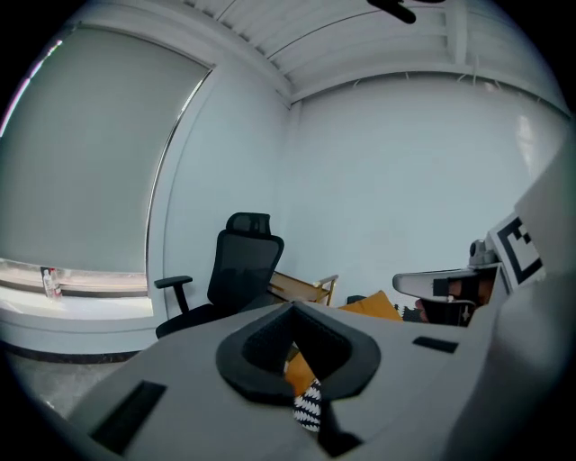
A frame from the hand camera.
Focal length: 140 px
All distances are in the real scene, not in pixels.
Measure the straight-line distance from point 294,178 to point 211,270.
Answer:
about 1.120 metres
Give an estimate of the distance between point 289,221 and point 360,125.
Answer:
about 1.108 metres
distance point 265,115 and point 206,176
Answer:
about 0.919 metres
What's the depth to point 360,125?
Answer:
about 0.952 metres
